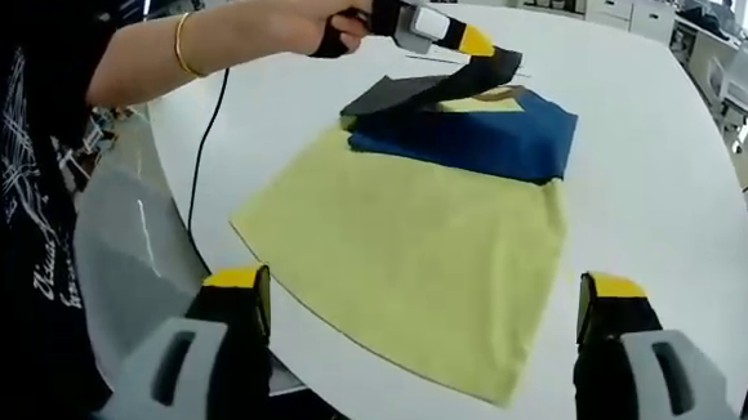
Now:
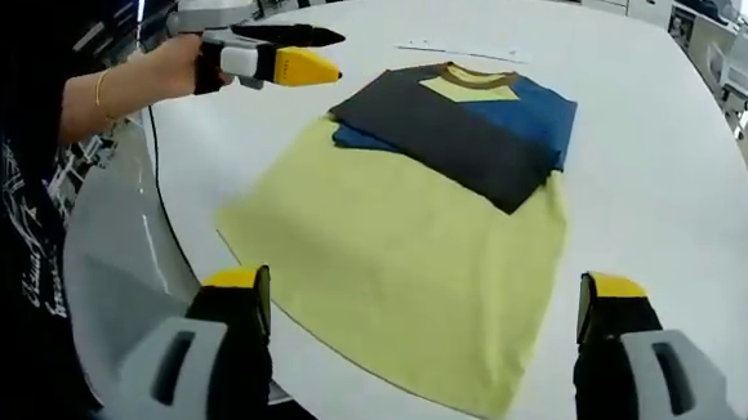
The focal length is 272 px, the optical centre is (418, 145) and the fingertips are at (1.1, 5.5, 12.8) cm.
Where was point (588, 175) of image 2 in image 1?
[588, 184]
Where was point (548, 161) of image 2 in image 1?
[550, 169]
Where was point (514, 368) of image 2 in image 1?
[518, 355]
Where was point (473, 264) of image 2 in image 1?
[479, 261]
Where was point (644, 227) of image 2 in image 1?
[638, 233]
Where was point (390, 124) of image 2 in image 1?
[401, 131]
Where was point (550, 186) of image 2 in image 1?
[551, 192]
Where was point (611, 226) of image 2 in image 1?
[607, 231]
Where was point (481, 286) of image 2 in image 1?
[486, 282]
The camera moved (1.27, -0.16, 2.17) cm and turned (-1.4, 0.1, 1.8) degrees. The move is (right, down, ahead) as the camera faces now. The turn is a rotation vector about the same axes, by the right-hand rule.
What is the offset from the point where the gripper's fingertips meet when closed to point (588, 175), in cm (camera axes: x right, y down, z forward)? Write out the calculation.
In image 1: (588, 184)
Lens distortion: too large to triangulate
Depth: about 25.0 cm
Right of the camera: about 18.2 cm
Down from the camera: about 3.2 cm
From the fingertips = (right, down, depth) - fingertips = (18.2, 3.2, 25.0) - (1.1, 5.5, 12.8) = (17.1, -2.3, 12.2) cm
Between the fingers? no
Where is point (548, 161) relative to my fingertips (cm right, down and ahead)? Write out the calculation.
In image 1: (550, 169)
Lens distortion: small
Without the rotation = (550, 169) rotated by (1.4, -0.1, -1.8) degrees = (550, 158)
Shift in y = 158 - 161 = -3 px, too small to triangulate
Depth: about 26.5 cm
Right of the camera: about 13.8 cm
Down from the camera: about 1.7 cm
From the fingertips = (right, down, depth) - fingertips = (13.8, 1.7, 26.5) - (1.1, 5.5, 12.8) = (12.7, -3.8, 13.7) cm
Between the fingers? no
